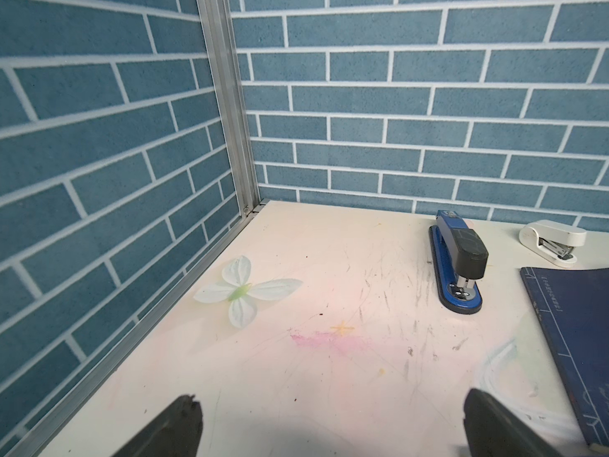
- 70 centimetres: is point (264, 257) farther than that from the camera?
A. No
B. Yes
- A
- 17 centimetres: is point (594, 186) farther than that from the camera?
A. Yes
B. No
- A
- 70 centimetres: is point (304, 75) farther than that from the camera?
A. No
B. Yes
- A
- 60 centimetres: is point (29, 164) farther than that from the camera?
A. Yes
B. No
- B
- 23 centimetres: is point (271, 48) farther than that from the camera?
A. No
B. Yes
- B
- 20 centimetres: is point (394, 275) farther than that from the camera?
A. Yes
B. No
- A
